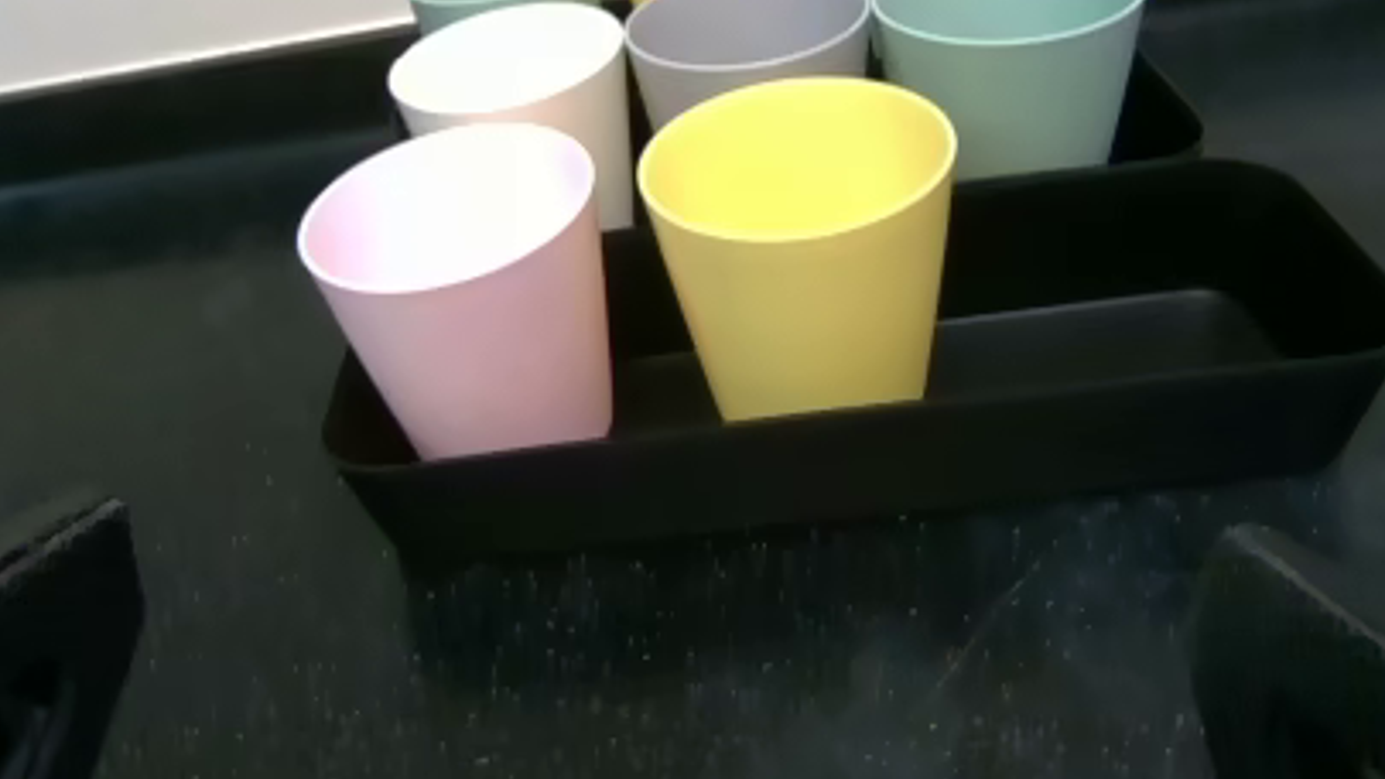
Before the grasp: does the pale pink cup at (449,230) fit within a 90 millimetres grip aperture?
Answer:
Yes
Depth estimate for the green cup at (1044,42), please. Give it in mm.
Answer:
311 millimetres
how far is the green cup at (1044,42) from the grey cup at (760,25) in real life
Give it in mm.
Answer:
110 millimetres
